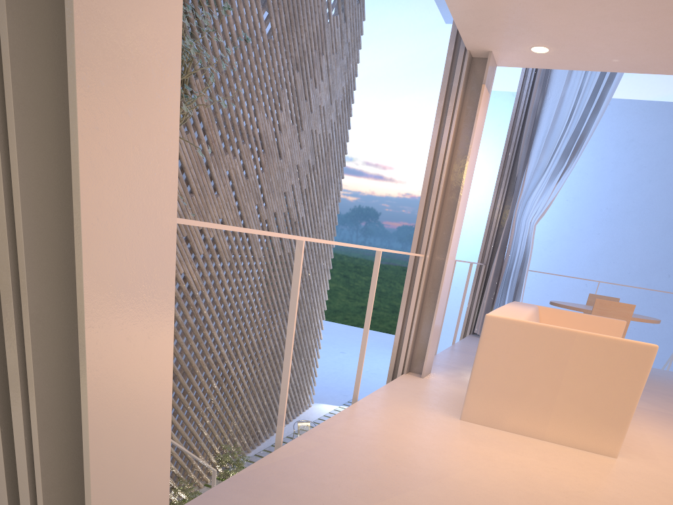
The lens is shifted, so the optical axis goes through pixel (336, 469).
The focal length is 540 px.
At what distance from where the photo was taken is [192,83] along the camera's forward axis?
2862mm

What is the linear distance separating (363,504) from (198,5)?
3.02 metres

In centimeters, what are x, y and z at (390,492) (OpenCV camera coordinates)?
(12, 5, 119)

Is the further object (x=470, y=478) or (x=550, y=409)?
(x=550, y=409)

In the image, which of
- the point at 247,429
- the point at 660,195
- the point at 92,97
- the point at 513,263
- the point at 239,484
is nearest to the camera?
the point at 92,97

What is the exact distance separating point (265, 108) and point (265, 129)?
0.13 metres

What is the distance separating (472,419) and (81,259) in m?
1.44

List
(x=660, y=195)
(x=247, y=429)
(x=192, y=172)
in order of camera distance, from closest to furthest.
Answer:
1. (x=192, y=172)
2. (x=247, y=429)
3. (x=660, y=195)

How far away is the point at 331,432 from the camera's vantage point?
4.93 ft

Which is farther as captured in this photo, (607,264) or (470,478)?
(607,264)

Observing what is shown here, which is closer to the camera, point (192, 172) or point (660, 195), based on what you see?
point (192, 172)

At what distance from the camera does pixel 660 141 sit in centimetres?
808

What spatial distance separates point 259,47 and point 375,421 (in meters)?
3.17

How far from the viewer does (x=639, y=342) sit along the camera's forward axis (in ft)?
5.09

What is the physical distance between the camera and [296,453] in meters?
1.32

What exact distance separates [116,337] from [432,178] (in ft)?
6.16

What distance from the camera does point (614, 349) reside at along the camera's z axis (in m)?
1.58

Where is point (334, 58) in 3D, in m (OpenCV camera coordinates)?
(-0.01, -3.55, 4.67)

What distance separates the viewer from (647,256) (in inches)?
338

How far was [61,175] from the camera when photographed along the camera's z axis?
585mm

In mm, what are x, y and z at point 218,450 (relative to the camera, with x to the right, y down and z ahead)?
(-934, -158, 4280)

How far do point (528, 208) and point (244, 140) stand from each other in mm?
1935

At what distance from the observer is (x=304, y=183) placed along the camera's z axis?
4.68 meters
